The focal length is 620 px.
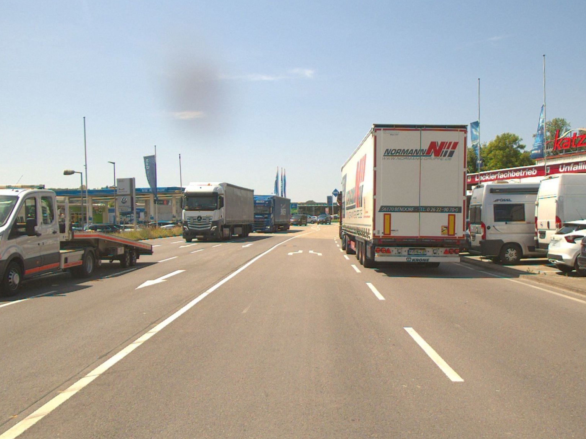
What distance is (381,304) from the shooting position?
1130 cm

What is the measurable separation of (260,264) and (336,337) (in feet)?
40.5

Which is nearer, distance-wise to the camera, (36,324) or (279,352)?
(279,352)

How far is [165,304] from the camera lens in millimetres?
10986

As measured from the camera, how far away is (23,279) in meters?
13.1

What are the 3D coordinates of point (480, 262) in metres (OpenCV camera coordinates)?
(6.21, 1.37, 20.35)

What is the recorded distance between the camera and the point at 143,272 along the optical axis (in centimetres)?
1843

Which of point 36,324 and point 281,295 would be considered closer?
point 36,324

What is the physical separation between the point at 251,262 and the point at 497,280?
8.71 m

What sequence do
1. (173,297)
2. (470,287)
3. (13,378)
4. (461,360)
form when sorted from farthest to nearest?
(470,287), (173,297), (461,360), (13,378)

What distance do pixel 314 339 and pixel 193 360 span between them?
6.10 ft

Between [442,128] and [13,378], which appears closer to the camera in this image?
[13,378]

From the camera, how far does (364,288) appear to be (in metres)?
13.9

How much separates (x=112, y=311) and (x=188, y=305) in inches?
50.1

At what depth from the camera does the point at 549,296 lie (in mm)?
11972

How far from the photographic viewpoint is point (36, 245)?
45.5 feet

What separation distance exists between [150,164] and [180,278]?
42094 millimetres

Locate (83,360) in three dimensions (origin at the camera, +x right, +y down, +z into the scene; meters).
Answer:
(-2.21, 1.42, 6.58)

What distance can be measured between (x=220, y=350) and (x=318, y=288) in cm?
663

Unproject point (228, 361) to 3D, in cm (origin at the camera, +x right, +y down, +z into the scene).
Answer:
(-71, 150, 686)

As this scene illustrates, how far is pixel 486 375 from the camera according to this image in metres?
6.13

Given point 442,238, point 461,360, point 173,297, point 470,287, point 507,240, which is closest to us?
point 461,360

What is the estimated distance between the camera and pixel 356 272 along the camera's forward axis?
1780cm
